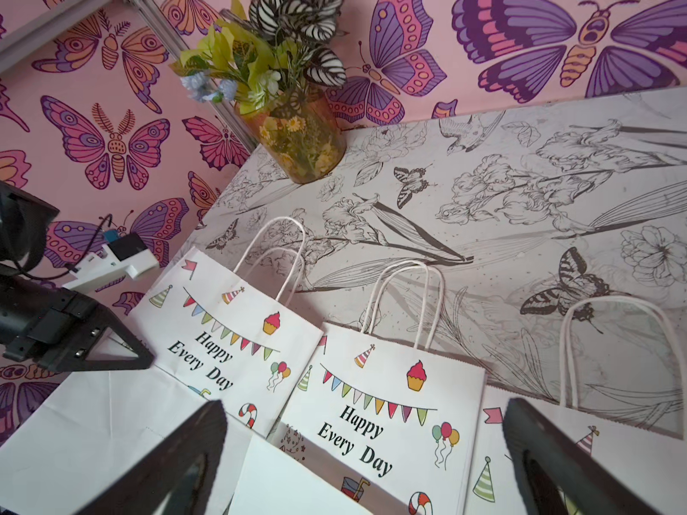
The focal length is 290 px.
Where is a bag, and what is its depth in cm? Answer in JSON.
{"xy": [383, 406], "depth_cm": 29.9}
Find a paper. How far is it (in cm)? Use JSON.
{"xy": [686, 478], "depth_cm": 19.6}
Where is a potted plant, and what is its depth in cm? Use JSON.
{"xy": [262, 63], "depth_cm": 46.5}
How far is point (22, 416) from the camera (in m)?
0.557
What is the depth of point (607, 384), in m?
0.241
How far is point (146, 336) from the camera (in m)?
0.345
